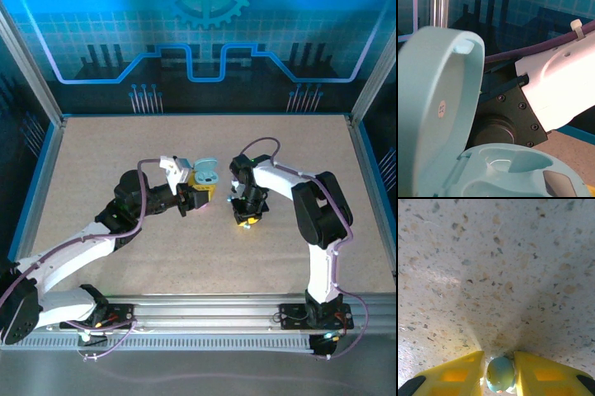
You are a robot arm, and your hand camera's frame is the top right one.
[request] depth from camera for the lid located at (422, 119)
[reply] 4.5 cm.
[request] Judging from the image, how far is the lid located at (422, 119) from pixel (509, 89)?
[reply] roughly 14.5 cm
[request] How far from the camera would you say pixel (570, 174) is?
[reply] The depth is 7.5 cm.
[request] Tell me if pixel (453, 173) is farther away than pixel (407, 91).
[reply] Yep
